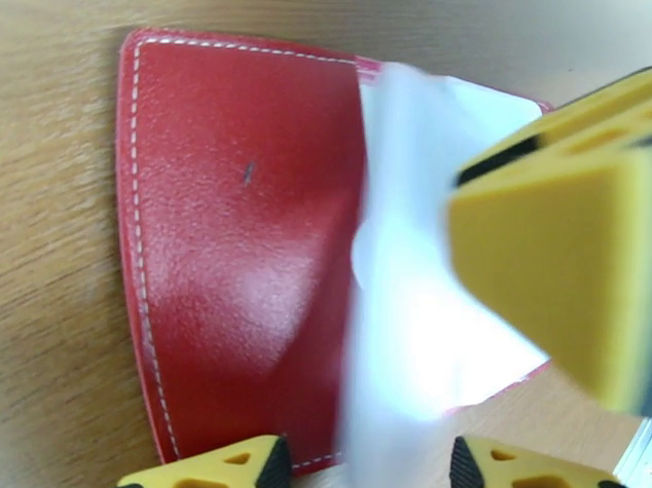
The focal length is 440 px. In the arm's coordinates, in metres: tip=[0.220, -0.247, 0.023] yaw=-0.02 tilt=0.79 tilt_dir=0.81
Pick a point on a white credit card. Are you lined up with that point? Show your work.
White credit card: pixel (426, 321)
Where the gripper would land if lowered vertically: (355, 429)
Offset right in the picture ≈ 0.019 m
Offset up in the picture ≈ 0.027 m
Picture right, in the arm's axes = (cos(yaw), sin(yaw)) = (cos(-0.02), sin(-0.02)) = (1.000, -0.020)
Picture up, in the arm's axes = (-sin(yaw), cos(yaw)) = (0.020, 1.000)
Move = offset right × picture right + offset up × picture up = 0.019 × (1.000, -0.020) + 0.027 × (0.020, 1.000) = (0.020, 0.027) m
Target = tip + move = (0.220, -0.247) + (0.020, 0.027) = (0.240, -0.220) m
Distance to move = √(0.020² + 0.027²) = 0.034 m
Lined up (within 0.02 m)? 0.034 ≥ 0.02, so no
